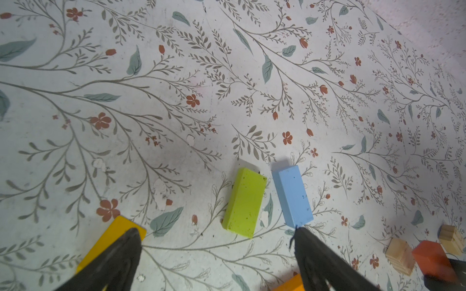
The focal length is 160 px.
(1) Hauling the blue block at pixel x=296, y=210 over to the yellow block at pixel x=122, y=224, which side of the blue block at pixel x=296, y=210 is the trailing side, left or right?
Solution: right
(2) Hauling the blue block at pixel x=296, y=210 over to the yellow block at pixel x=122, y=224, which side of the blue block at pixel x=296, y=210 is the trailing side, left or right?
Solution: right
